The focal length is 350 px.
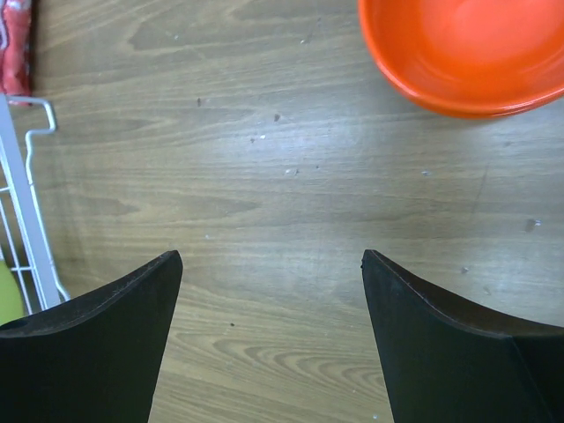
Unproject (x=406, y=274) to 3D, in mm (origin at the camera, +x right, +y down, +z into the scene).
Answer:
(39, 20, 111)

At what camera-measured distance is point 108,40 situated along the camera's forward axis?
0.313 meters

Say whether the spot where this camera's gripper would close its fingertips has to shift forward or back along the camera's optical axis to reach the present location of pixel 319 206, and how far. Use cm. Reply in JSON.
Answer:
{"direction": "forward", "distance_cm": 10.8}

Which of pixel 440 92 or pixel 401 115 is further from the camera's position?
pixel 401 115

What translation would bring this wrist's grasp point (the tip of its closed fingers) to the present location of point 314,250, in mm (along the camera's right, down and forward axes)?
(29, 9, 117)

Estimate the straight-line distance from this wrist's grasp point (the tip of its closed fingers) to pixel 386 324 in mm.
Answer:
56

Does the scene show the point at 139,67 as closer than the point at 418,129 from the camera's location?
No

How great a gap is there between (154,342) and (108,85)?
290 millimetres

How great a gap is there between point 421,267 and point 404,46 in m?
0.139

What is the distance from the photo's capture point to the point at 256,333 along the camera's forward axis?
304mm

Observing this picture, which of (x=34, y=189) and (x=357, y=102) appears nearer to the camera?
(x=357, y=102)

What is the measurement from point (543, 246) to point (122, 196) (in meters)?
0.345

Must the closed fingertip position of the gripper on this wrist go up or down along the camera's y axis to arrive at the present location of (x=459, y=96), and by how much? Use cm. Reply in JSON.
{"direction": "up", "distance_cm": 7.6}

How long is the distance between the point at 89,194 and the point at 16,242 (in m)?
0.168

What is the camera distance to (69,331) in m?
0.072

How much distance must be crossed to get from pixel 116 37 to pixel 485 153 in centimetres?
31.6

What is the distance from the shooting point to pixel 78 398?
76 millimetres

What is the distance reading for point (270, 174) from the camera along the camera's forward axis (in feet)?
0.884

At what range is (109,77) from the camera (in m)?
0.321

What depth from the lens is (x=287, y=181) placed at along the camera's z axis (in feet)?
0.867

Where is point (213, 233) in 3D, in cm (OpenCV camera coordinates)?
(-6.2, 1.8, 30.3)

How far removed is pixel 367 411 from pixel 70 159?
1.229ft

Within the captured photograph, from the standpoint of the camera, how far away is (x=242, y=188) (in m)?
0.282

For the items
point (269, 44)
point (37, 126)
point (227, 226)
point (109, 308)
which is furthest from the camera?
point (37, 126)

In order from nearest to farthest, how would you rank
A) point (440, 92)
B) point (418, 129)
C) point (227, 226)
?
1. point (440, 92)
2. point (418, 129)
3. point (227, 226)

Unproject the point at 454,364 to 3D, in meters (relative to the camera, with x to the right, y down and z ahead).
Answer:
(0.034, 0.030, 0.068)

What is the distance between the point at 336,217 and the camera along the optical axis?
9.98 inches
